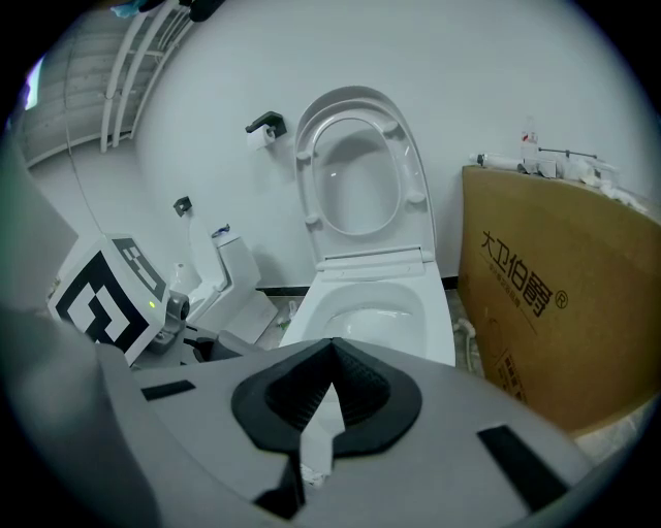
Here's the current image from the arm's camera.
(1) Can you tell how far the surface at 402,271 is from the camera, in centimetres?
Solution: About 40.1 cm from the camera.
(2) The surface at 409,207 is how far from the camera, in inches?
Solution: Maybe 14.8 in.
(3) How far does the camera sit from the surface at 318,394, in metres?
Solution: Close to 0.084 m.
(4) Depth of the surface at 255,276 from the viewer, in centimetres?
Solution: Roughly 92.3 cm.
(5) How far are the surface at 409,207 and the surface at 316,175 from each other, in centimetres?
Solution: About 30.3 cm apart.
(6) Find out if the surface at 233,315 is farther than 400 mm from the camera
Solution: yes
